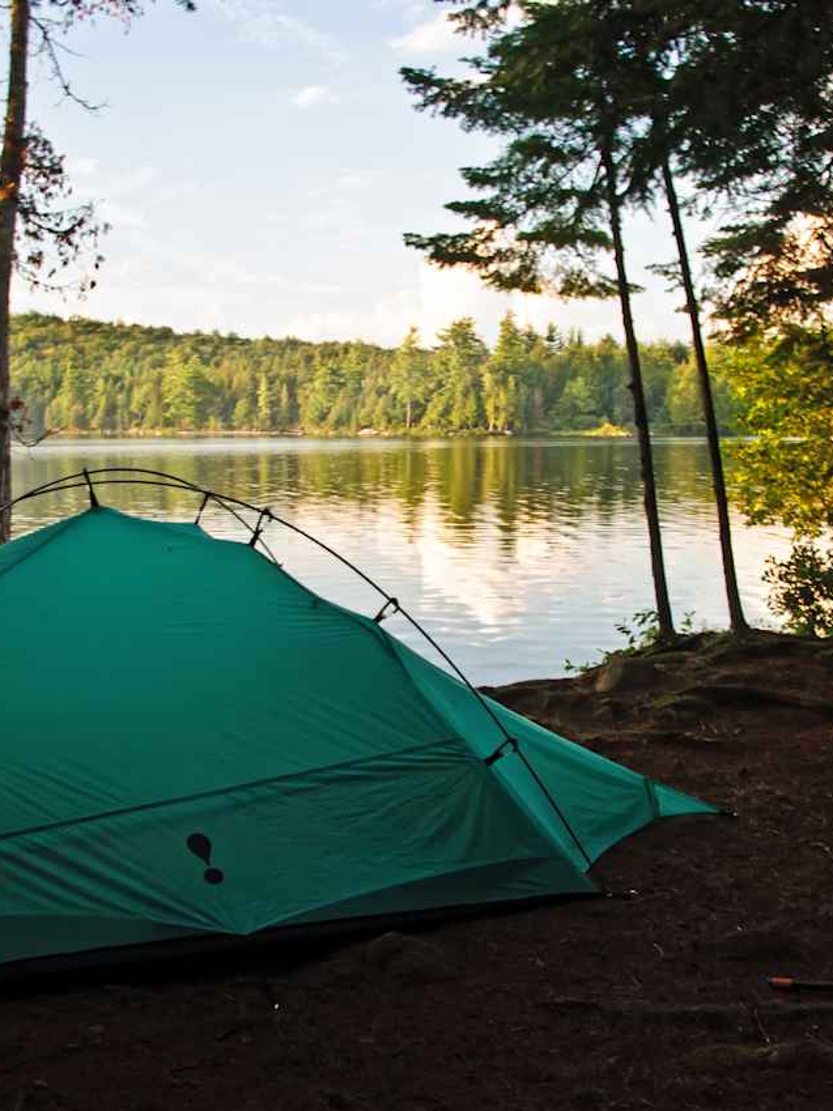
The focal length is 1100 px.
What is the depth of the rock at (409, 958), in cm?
400.4
